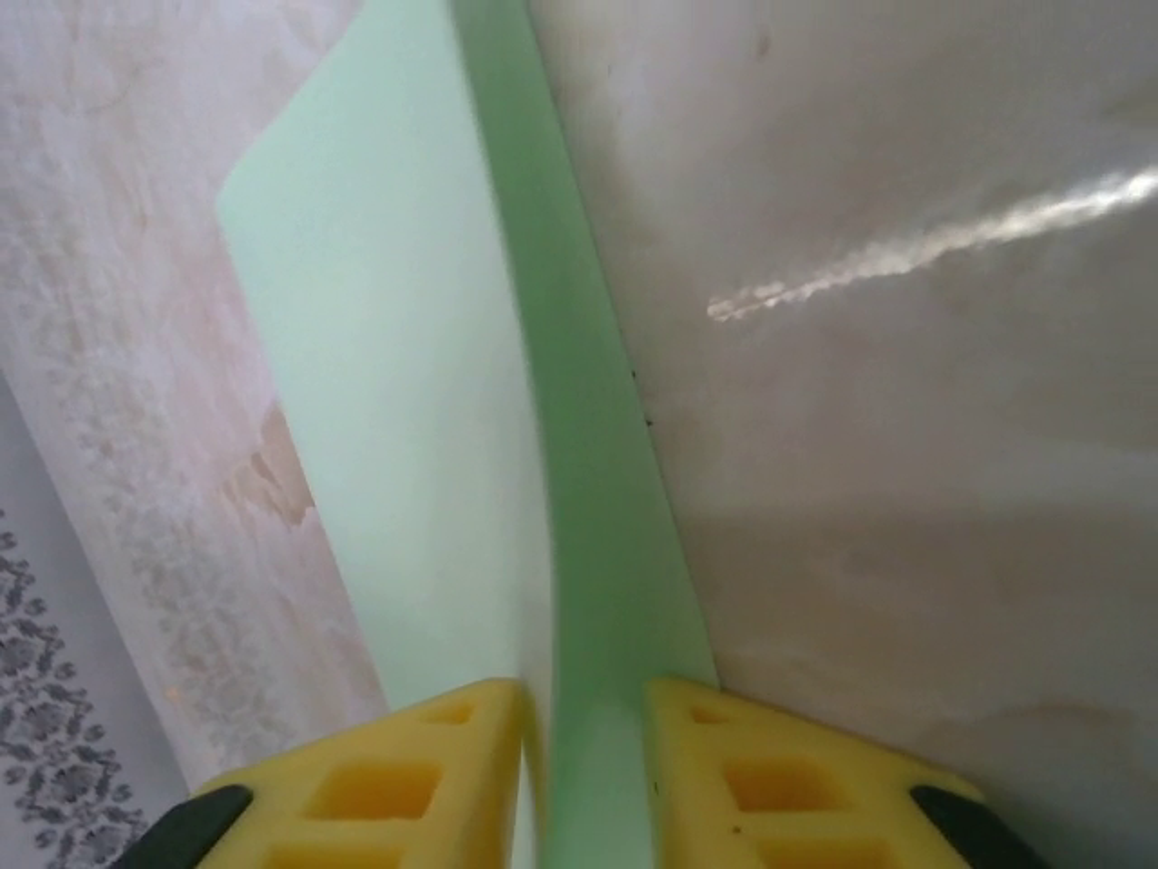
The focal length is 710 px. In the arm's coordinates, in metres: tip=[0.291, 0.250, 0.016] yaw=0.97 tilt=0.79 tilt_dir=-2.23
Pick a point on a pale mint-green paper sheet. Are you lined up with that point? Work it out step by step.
Pale mint-green paper sheet: pixel (404, 225)
Where the gripper would land if it went straight down: (584, 711)
Error right in the picture ≈ -0.037 m
Error up in the picture ≈ 0.059 m
Picture right, in the arm's axes = (cos(yaw), sin(yaw)) = (cos(0.97), sin(0.97)) = (0.565, 0.825)
Picture up, in the arm's axes = (-sin(yaw), cos(yaw)) = (-0.825, 0.565)
Move = error right × picture right + error up × picture up = -0.037 × (0.565, 0.825) + 0.059 × (-0.825, 0.565) = (-0.070, 0.003) m
Goal = tip + move = (0.291, 0.250) + (-0.070, 0.003) = (0.221, 0.253) m
Length of the move = √((-0.070)² + 0.003²) = 0.070 m
Lined up (within 0.02 m)? 0.070 ≥ 0.02, so no
